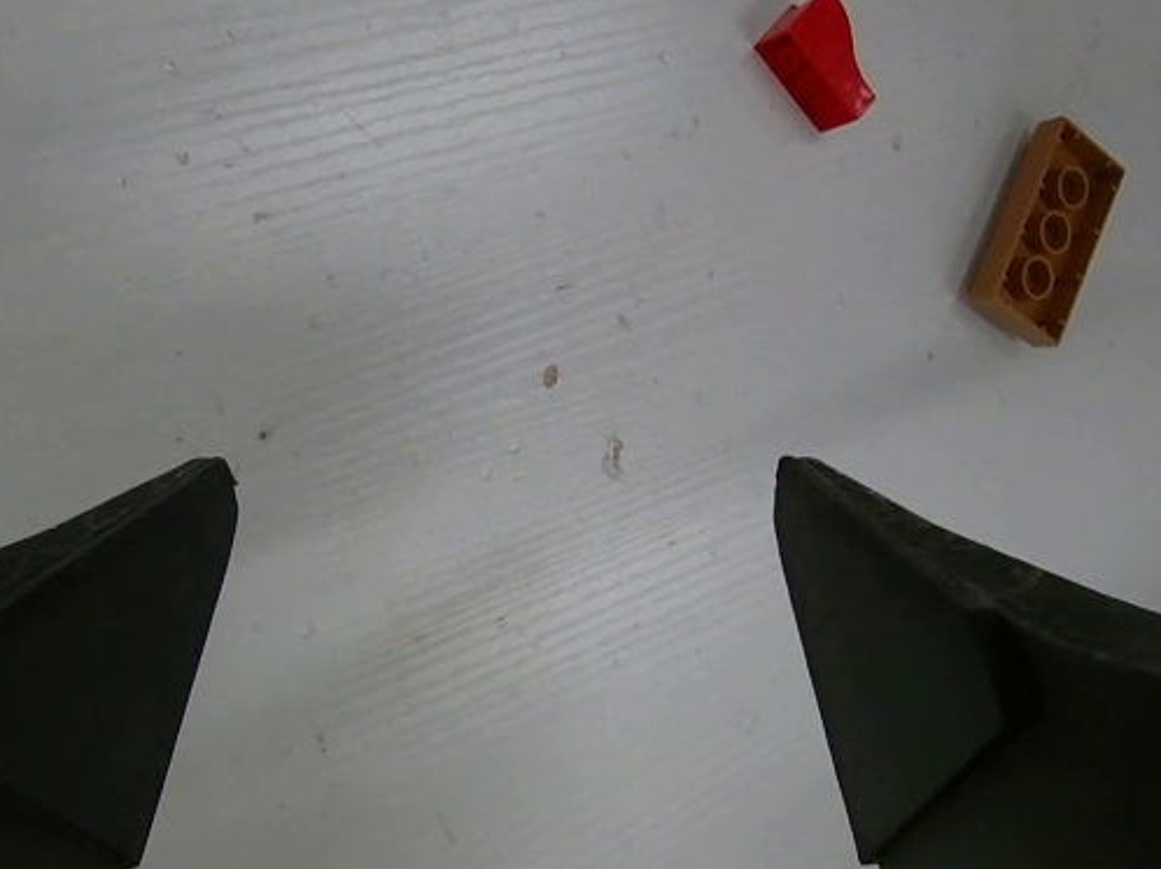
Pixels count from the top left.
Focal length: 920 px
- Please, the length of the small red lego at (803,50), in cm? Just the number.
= 3.4
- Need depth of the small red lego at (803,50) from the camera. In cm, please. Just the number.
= 23.8
